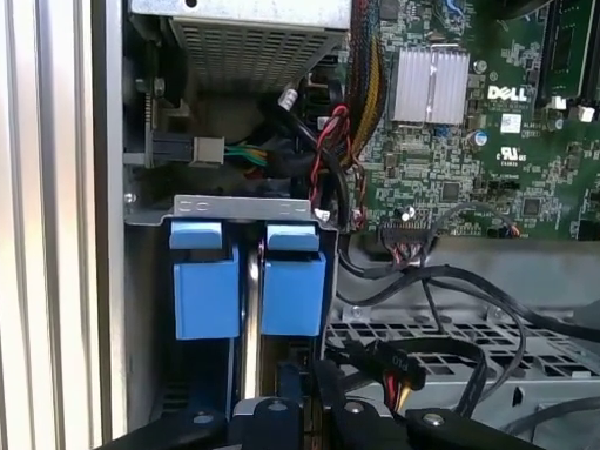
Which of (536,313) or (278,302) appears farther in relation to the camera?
(536,313)

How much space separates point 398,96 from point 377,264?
10.7cm

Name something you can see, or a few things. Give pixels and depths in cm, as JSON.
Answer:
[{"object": "disk", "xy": [296, 293], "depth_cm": 15.7}]

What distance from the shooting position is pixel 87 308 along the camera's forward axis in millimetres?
303

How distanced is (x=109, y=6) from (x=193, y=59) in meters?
0.062

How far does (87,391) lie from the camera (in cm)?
31.2

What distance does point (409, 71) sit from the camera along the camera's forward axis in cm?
28.5

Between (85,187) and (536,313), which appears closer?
(85,187)

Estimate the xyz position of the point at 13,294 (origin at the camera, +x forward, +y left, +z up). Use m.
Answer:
(0.294, 0.191, -0.046)

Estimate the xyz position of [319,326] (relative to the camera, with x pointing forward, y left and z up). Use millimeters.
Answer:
(164, -7, -36)

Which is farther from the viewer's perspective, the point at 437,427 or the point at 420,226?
the point at 420,226

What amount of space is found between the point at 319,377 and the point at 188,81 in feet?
0.427

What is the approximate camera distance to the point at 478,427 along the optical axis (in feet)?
0.346

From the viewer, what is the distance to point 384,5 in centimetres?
28.3

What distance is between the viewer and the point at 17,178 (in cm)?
28.4

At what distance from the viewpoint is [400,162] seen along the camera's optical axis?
0.299 metres

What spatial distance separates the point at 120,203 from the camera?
132 millimetres

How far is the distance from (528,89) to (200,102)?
208mm
